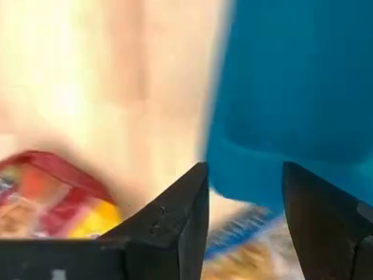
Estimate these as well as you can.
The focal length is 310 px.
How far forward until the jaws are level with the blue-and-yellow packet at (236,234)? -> Along where the gripper points, the separation between its tips and the blue-and-yellow packet at (236,234) is 81 mm.
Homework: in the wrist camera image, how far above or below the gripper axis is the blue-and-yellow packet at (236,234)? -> The gripper's vertical error to the blue-and-yellow packet at (236,234), expressed in its own frame, is 98 mm down.
